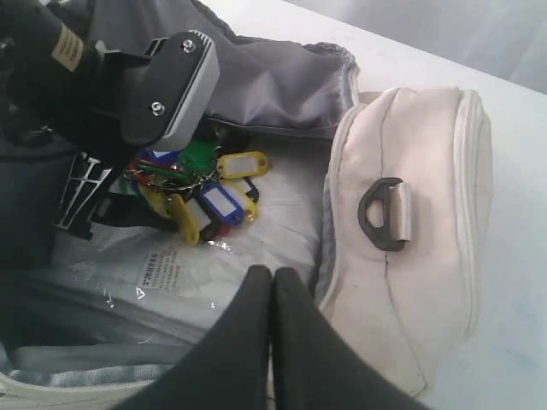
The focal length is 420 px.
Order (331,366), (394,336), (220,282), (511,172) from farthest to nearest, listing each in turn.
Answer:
(511,172), (220,282), (394,336), (331,366)

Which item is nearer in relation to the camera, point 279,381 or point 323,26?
point 279,381

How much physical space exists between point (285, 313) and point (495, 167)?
18.29 inches

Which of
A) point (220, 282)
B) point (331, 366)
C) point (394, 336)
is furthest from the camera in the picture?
point (220, 282)

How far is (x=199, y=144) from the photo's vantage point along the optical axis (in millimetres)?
392

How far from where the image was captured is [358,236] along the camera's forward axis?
0.259m

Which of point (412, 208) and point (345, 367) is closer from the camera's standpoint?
point (345, 367)

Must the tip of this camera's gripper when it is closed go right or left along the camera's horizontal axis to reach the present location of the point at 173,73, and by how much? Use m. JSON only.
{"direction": "left", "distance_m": 0.048}

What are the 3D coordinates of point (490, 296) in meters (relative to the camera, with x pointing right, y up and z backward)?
(0.206, -0.104, -0.402)

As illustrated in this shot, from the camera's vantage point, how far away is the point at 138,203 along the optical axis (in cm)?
32.3

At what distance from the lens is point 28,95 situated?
20.5 centimetres

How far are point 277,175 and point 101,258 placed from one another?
6.38 inches

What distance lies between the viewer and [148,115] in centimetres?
20.7

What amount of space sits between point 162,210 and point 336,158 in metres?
0.156

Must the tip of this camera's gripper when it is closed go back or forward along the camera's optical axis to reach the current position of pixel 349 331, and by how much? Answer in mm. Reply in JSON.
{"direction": "forward", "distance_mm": 103}

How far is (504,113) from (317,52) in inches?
10.20

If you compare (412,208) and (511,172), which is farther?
(511,172)

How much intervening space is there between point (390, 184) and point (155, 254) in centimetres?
18.7

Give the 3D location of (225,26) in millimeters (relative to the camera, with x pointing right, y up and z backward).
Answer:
(-49, 165, -436)

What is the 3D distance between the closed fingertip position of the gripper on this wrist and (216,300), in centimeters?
20.7

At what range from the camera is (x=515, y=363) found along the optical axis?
37.1cm

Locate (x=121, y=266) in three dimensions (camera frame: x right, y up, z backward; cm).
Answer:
(-11.6, -6.2, -32.7)

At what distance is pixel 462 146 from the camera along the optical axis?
28.6 centimetres

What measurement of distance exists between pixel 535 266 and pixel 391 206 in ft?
0.800

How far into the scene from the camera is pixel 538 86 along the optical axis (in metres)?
0.587

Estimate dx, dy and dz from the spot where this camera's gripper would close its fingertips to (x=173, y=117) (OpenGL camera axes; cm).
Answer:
(-4.7, 6.5, -8.4)

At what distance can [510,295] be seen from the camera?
15.86 inches
